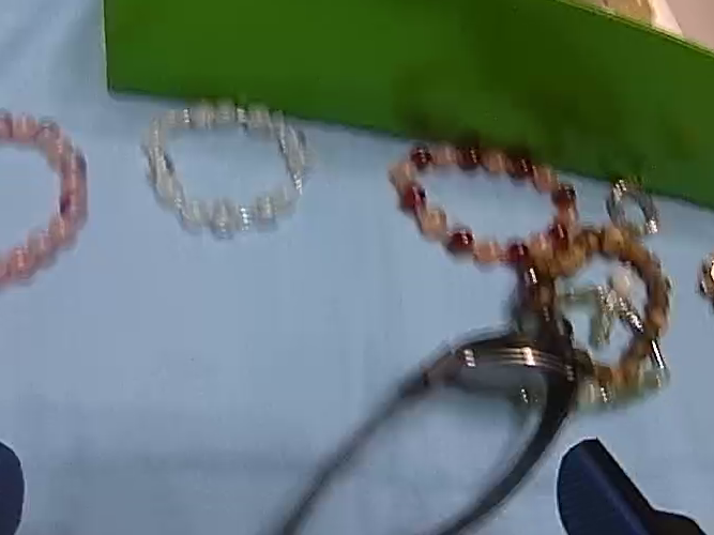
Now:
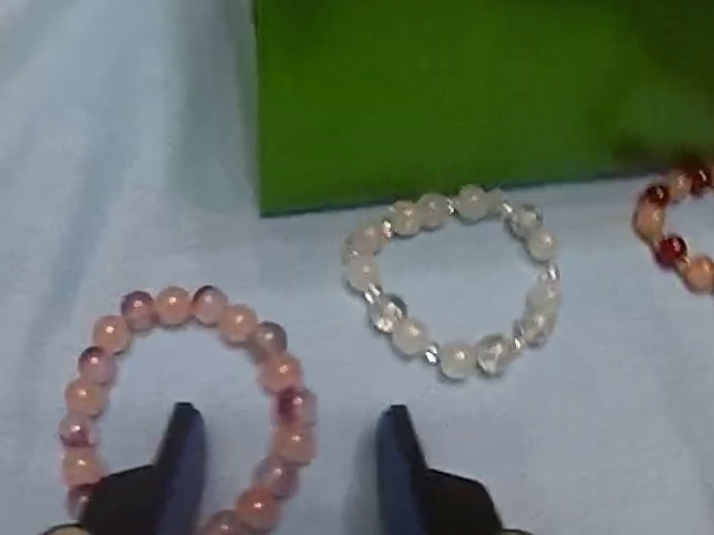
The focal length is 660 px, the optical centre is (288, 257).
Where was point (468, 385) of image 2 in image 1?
[199, 237]
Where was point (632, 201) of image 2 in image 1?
[400, 157]
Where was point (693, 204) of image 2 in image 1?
[459, 176]
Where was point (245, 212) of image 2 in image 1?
[102, 86]
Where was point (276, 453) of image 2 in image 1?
[47, 236]
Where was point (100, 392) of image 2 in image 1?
out of view
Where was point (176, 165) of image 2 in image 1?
[67, 48]
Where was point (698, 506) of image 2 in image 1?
[356, 388]
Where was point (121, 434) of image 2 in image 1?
out of view
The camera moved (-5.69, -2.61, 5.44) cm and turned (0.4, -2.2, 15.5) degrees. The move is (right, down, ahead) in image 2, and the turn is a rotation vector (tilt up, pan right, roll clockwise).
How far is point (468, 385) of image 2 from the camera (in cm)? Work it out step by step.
In image 1: (199, 237)
Lens distortion: too large to triangulate
Depth by eye: about 13.3 cm
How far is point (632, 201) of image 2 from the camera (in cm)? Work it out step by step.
In image 1: (400, 157)
Lens distortion: too large to triangulate
Depth by eye: about 15.9 cm
